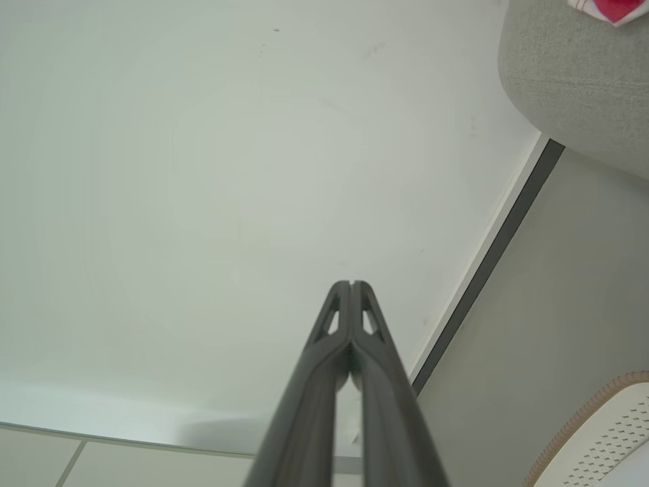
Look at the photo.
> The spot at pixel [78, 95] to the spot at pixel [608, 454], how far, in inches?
approx 37.5 in
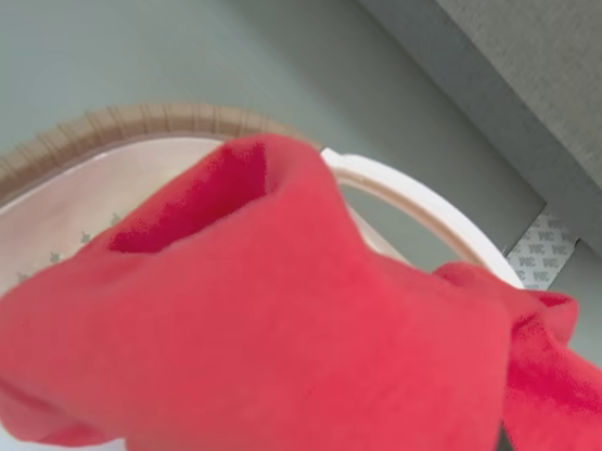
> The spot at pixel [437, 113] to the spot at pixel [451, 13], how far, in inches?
approx 4.6 in
